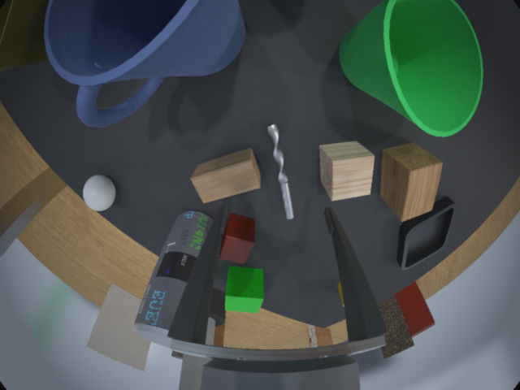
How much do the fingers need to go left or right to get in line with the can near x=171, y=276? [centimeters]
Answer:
7.8 centimeters left
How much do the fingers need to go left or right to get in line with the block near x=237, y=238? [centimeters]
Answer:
3.3 centimeters left
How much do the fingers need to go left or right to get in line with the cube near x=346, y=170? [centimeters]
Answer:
5.4 centimeters right
